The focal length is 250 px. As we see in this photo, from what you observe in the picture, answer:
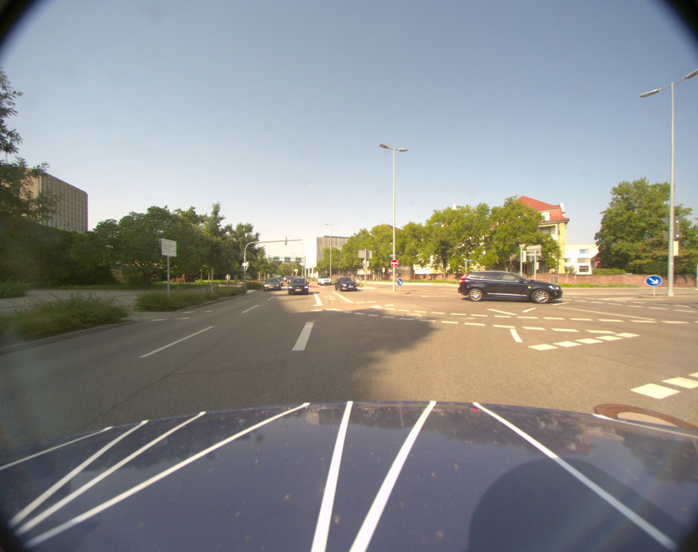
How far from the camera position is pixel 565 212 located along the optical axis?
6062 centimetres

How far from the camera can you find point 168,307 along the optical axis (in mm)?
11256

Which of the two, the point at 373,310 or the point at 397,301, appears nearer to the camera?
the point at 373,310

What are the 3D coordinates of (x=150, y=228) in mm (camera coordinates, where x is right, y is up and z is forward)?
(-18053, 4533, 22108)

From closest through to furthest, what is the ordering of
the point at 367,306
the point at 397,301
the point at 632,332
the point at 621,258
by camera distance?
the point at 632,332 < the point at 367,306 < the point at 397,301 < the point at 621,258

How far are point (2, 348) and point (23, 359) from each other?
0.90 m

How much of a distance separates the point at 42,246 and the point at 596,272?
79321mm

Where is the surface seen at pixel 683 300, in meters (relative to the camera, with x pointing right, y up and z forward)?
(18.22, -1.20, 13.39)

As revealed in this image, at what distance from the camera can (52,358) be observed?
529 centimetres

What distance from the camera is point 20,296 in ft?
48.0

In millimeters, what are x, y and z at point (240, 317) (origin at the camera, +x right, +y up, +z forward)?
(-4661, -1624, 10398)

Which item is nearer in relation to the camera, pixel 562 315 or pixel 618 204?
pixel 562 315

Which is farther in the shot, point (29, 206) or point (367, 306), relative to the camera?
point (367, 306)

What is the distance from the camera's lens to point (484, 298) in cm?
1276

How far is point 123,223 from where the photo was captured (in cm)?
2060

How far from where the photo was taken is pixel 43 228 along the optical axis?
672cm

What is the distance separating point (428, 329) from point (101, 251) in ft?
85.6

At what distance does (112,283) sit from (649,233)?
104 meters

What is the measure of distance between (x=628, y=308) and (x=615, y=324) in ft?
15.8

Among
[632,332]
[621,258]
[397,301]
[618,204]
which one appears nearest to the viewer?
[632,332]

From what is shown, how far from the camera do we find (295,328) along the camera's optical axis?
784cm

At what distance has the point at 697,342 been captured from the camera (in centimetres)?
566

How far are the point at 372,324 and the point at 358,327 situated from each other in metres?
0.64
